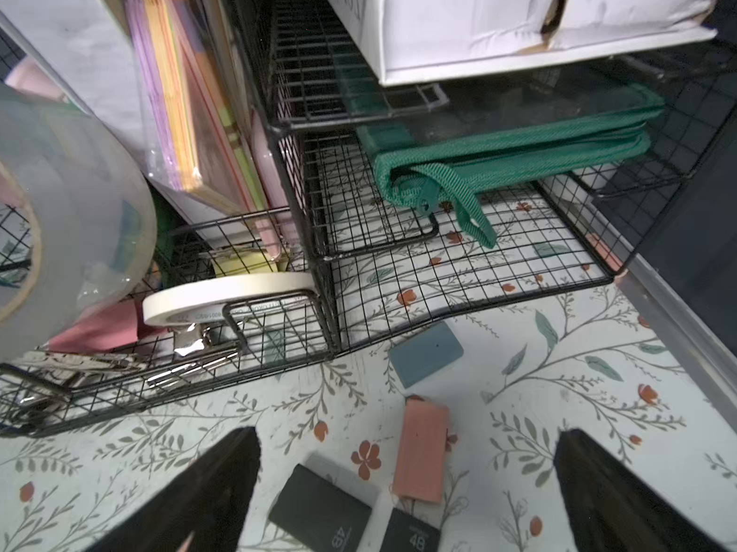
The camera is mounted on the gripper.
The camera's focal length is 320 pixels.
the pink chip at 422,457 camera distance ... 0.165 m
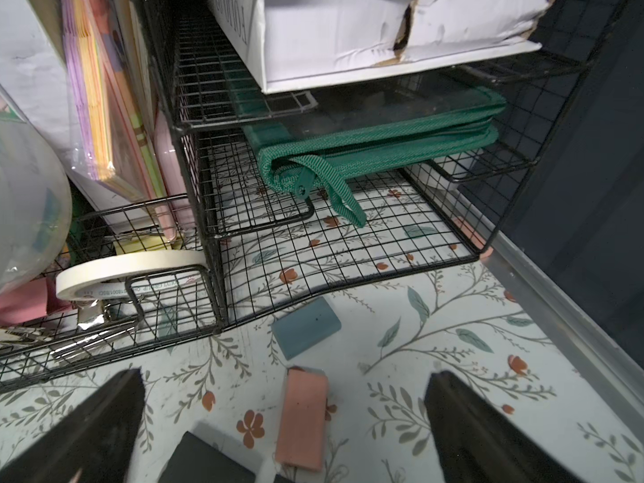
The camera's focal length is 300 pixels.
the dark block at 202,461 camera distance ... 0.157 m
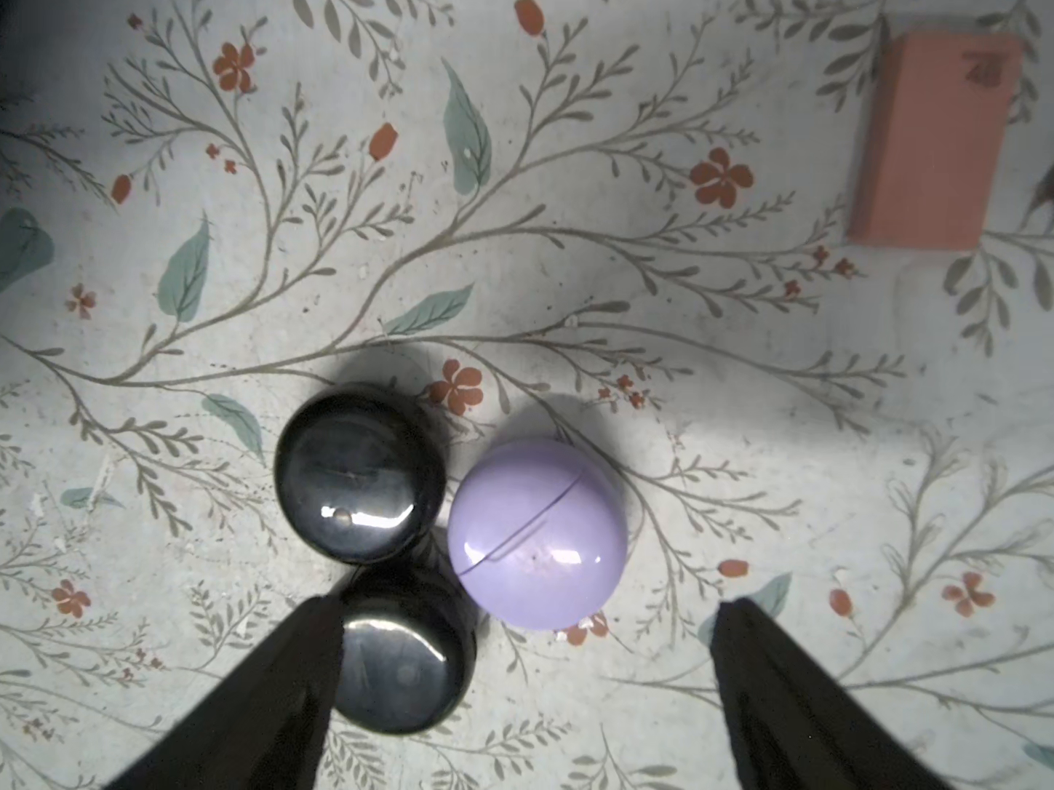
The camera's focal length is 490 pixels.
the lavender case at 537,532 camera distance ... 0.125 m
